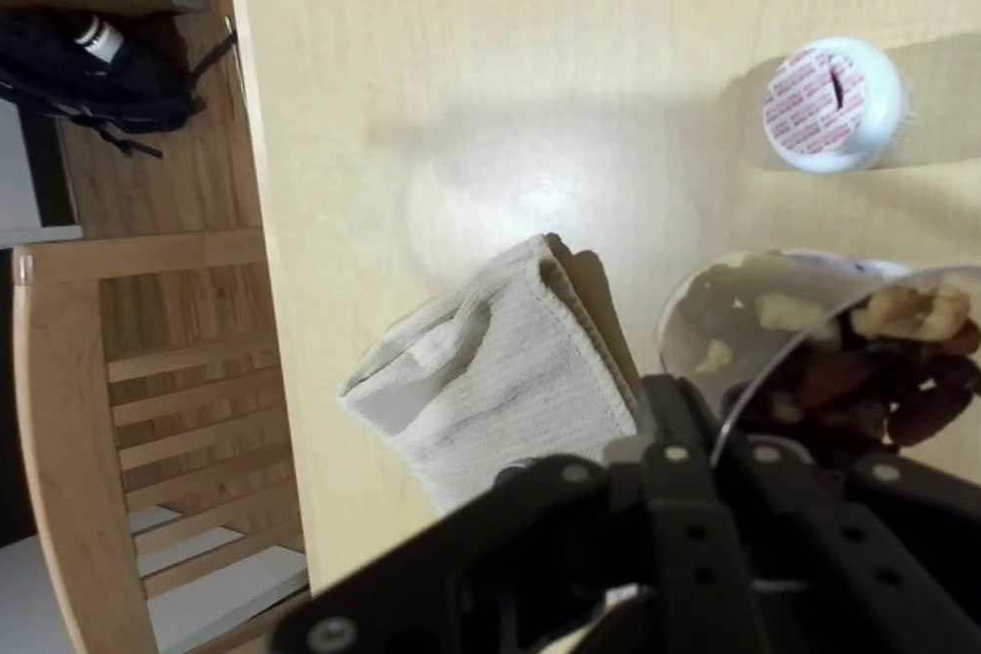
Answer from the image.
The white lid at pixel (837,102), when compared with the beige cloth at pixel (485,386) in the photo, sits on the right.
the depth move for the beige cloth at pixel (485,386) to reach the white lid, relative to the camera, is closer
Vertical direction of the white lid from the beige cloth at pixel (485,386) in the frame: up
